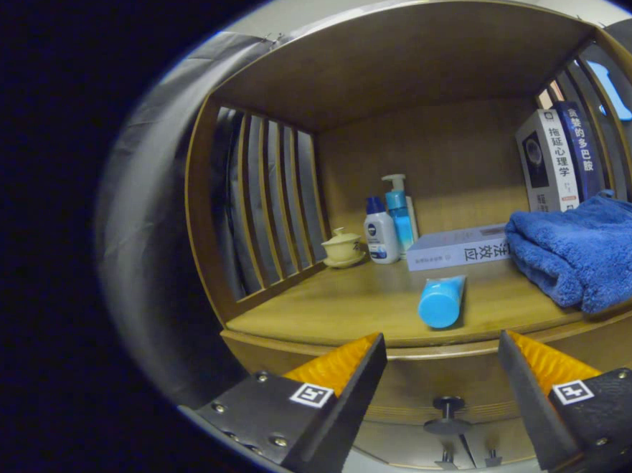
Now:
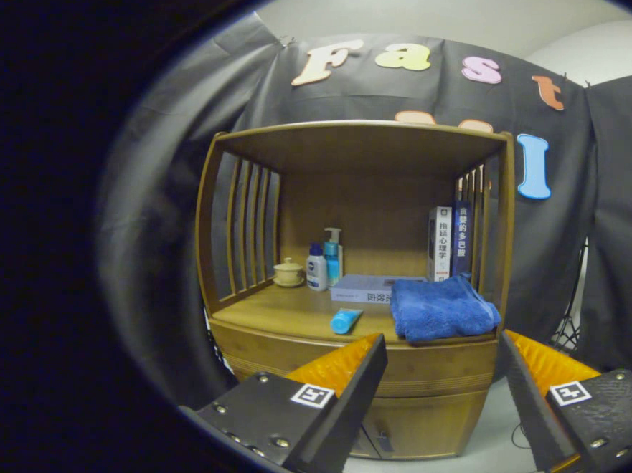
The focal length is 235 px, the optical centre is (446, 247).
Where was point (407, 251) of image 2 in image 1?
[499, 189]
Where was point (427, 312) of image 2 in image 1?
[616, 243]
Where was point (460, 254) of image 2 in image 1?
[588, 167]
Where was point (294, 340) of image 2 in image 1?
hidden
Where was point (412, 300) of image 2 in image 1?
[570, 230]
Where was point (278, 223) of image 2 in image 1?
[319, 190]
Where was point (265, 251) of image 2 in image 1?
[306, 227]
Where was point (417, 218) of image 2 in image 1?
[501, 147]
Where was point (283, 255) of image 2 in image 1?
[333, 228]
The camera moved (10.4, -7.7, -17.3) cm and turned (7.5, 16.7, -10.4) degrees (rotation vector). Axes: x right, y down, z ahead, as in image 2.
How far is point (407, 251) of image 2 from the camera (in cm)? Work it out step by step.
Same point in image 1: (499, 189)
Lens distortion: too large to triangulate
Depth ~ 68.3 cm
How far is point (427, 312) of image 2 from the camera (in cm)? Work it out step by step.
Same point in image 1: (616, 243)
Lens distortion: too large to triangulate
Depth ~ 33.8 cm
